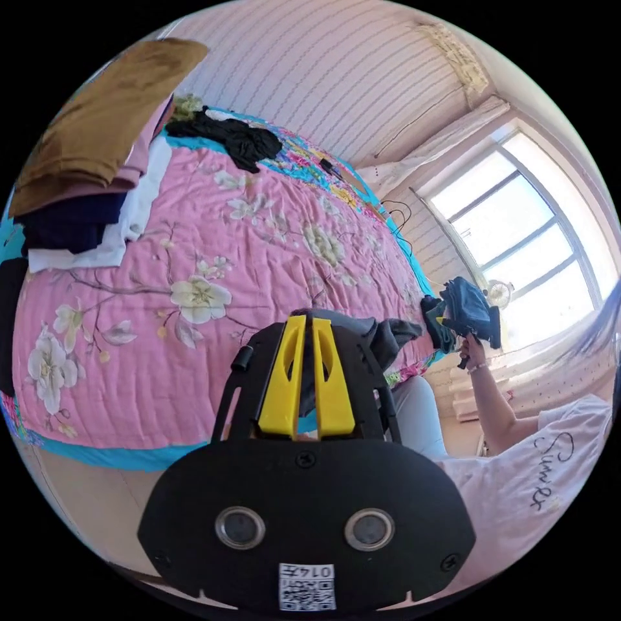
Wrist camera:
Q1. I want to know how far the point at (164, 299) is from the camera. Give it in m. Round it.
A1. Maybe 0.23 m.

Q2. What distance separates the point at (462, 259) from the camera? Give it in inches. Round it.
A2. That's 53 in.

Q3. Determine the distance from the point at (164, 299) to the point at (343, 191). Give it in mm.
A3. Roughly 1126 mm.

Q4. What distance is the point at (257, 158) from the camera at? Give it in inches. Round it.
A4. About 22 in.

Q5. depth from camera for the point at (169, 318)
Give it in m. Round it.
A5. Somewhere near 0.23 m.

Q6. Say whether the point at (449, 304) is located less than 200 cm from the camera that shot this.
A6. yes

